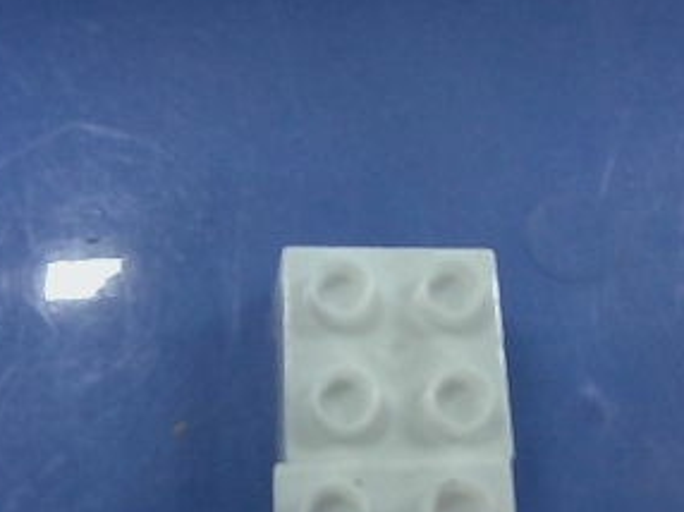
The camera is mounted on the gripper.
Operator: I'm curious how wide the tiny white square plastic brick seen at (x=391, y=328) is. A rough figure will do.
Robot: Roughly 3 cm.
